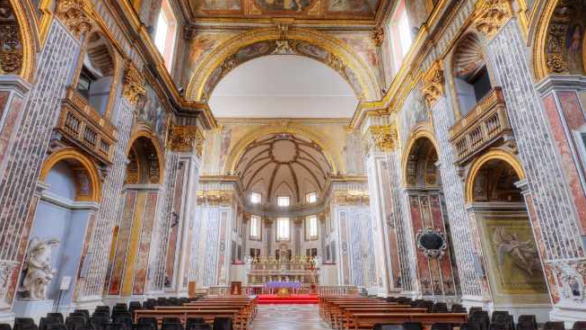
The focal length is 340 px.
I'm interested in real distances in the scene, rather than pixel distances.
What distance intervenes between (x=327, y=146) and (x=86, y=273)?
18697 millimetres

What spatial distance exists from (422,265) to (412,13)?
865cm

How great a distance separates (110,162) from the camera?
8.31 meters

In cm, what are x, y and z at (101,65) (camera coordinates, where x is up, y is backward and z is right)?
(268, -902, -516)

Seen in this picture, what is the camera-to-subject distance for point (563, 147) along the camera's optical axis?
5724 mm

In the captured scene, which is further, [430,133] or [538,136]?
[430,133]

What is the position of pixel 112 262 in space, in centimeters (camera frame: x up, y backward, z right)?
(-300, -1028, -558)

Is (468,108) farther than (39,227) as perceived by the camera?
Yes

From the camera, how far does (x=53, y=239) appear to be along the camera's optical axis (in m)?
7.03

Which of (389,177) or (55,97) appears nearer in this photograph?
(55,97)

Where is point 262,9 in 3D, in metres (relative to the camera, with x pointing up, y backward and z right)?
(7.20, -15.77, -1.43)

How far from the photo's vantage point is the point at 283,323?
32.7 ft

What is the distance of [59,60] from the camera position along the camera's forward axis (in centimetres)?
665

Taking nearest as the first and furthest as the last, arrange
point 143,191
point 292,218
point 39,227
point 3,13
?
1. point 3,13
2. point 39,227
3. point 143,191
4. point 292,218

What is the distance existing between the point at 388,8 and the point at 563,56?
10009 mm

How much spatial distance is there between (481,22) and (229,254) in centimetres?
1953

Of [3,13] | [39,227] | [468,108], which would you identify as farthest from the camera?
[468,108]

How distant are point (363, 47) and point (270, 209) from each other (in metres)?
22.8

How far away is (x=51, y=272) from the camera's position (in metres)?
6.70

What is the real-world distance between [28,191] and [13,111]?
139 centimetres

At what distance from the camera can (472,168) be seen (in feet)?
27.0

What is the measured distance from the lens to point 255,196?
3471cm

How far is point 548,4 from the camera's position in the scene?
20.1ft
